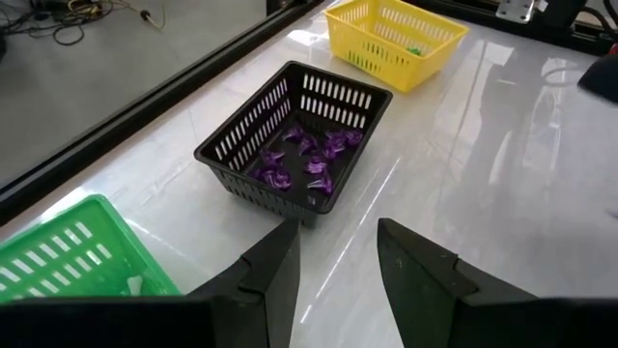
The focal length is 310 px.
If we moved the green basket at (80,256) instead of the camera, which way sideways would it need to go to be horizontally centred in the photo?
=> Right
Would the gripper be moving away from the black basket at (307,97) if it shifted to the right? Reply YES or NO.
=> YES
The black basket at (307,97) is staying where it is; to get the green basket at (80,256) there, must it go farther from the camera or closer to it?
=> Farther
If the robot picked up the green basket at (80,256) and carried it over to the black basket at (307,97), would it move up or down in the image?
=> Up
